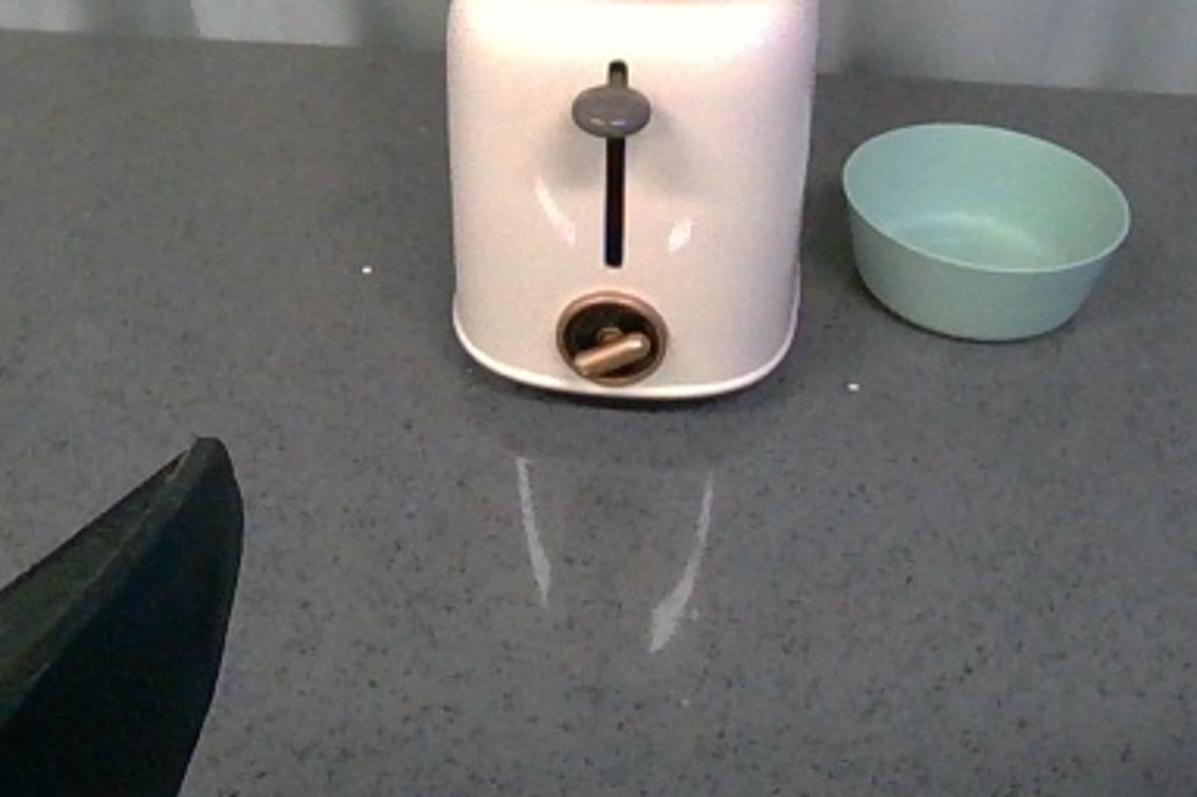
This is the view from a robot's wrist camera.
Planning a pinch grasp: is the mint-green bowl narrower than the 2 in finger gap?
Nope.
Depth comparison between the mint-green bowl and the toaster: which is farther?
The mint-green bowl.
